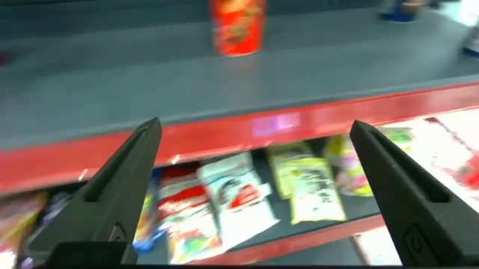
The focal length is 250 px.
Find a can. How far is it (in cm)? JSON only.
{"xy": [238, 14], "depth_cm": 33.5}
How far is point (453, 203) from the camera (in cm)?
7.8
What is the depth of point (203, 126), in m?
0.270
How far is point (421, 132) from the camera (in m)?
0.645
